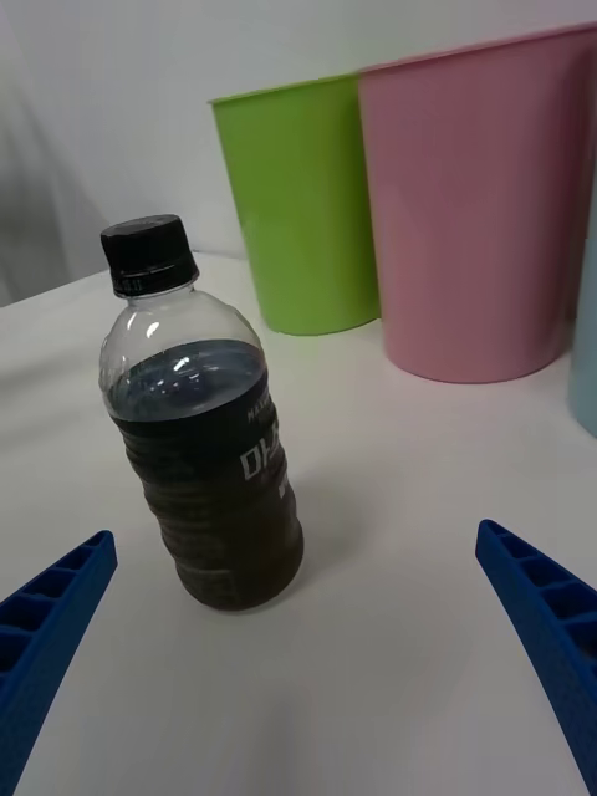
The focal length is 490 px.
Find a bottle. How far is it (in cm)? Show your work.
Position in the image: (207, 429)
Edge pixels: (119, 432), (270, 394)
Size in pixels = sqrt((270 - 119)**2 + (432 - 394)**2) = 156 px
Actual size ~ 6.2 cm
Depth = focal length * actual size / size in pixels = 490 * 6.2 / 156 = 19.5 cm
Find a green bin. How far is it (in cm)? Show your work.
Position in the image: (305, 205)
Edge pixels: (283, 85), (331, 332)
Size in pixels = sqrt((331 - 283)**2 + (332 - 85)**2) = 252 px
Actual size ~ 22.4 cm
Depth = focal length * actual size / size in pixels = 490 * 22.4 / 252 = 43.6 cm
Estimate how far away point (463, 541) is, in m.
0.261
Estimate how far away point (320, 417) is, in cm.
38.4
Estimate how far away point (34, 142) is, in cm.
122.1
